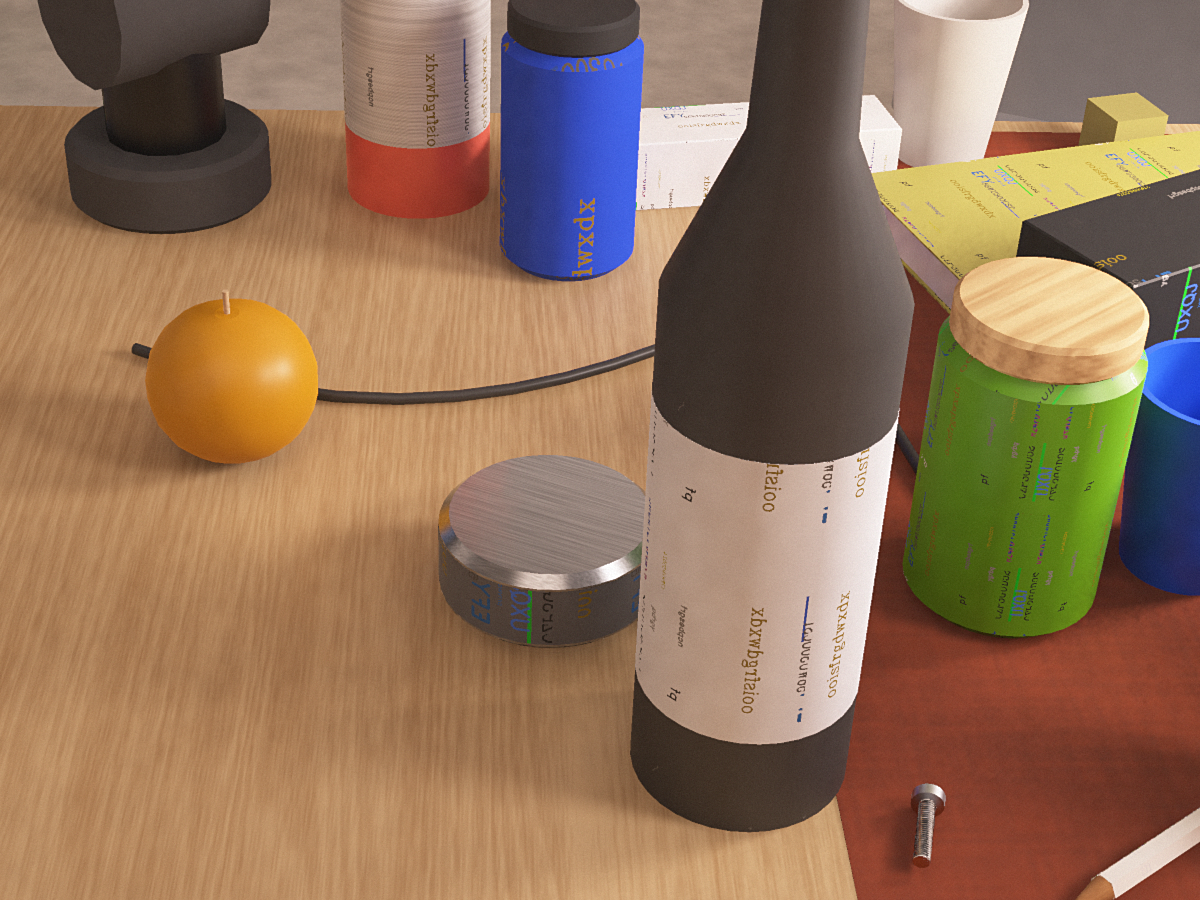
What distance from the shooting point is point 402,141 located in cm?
97.5

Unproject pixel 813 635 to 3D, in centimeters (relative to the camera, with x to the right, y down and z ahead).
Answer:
(6.7, 5.8, 59.9)

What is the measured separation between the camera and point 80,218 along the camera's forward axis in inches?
38.83

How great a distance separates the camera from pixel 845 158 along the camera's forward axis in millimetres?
532

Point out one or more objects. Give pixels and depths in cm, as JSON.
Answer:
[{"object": "cup", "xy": [951, 74], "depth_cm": 102.6}, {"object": "can", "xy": [543, 550], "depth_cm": 71.1}]

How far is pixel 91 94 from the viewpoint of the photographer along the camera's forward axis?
2831mm

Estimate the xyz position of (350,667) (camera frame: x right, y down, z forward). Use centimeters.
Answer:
(-9.2, 8.0, 70.6)

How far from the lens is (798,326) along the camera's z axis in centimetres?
53.7

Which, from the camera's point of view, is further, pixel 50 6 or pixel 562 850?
pixel 50 6

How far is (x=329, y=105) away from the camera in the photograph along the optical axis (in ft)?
9.283

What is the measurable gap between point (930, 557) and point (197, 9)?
0.455 m

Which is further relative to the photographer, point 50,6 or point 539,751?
point 50,6

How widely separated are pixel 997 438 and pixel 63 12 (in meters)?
0.523

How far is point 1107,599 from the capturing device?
75.5 centimetres

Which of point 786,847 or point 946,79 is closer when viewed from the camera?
point 786,847

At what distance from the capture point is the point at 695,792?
0.639 meters

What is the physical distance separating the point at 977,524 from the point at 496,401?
24.6 centimetres

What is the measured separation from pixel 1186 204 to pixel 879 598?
23.4 cm
